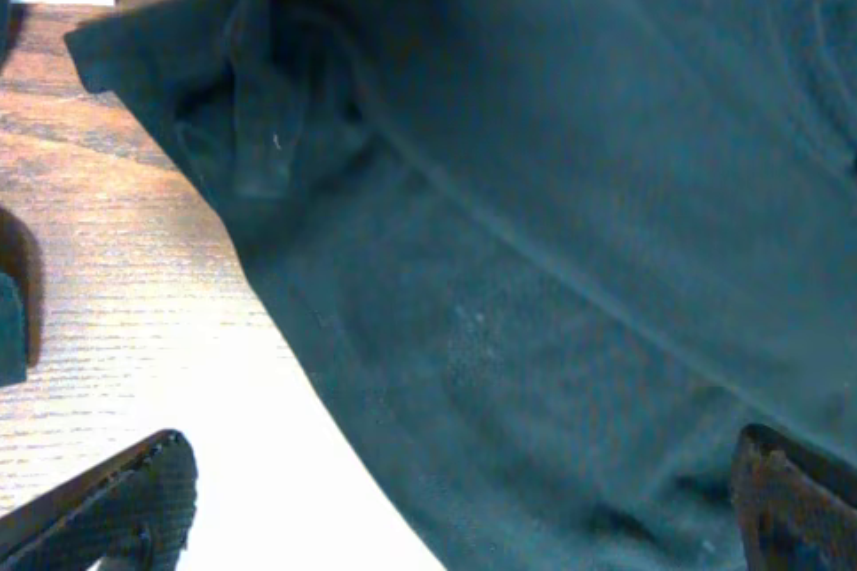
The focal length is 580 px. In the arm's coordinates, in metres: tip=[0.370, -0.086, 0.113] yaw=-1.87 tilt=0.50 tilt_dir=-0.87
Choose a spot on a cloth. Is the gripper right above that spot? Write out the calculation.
Cloth: at (598, 171)
Where the gripper would land: (353, 331)
Error right in the picture ≈ 0.096 m
Error up in the picture ≈ 0.063 m
Picture right, in the arm's axes = (cos(yaw), sin(yaw)) = (cos(-1.87), sin(-1.87)) = (-0.295, -0.956)
Picture up, in the arm's axes = (-sin(yaw), cos(yaw)) = (0.956, -0.295)
Move = error right × picture right + error up × picture up = 0.096 × (-0.295, -0.956) + 0.063 × (0.956, -0.295) = (0.032, -0.110) m
Target = tip + move = (0.370, -0.086) + (0.032, -0.110) = (0.402, -0.196) m
Length of the move = √(0.032² + (-0.110)²) = 0.115 m
Lined up (within 0.02 m)? 0.115 ≥ 0.02, so no
